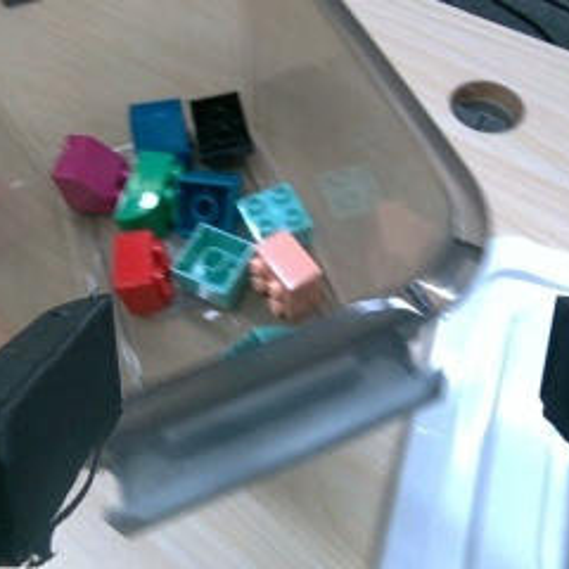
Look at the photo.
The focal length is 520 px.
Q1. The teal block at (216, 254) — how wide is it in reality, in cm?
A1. I'd estimate 3.7 centimetres.

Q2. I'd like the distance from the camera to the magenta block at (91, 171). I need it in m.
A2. It's roughly 0.287 metres from the lens.

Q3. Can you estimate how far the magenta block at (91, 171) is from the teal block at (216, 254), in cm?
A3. ~8.7 centimetres

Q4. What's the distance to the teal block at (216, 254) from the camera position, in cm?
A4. The teal block at (216, 254) sits about 27.3 centimetres away.

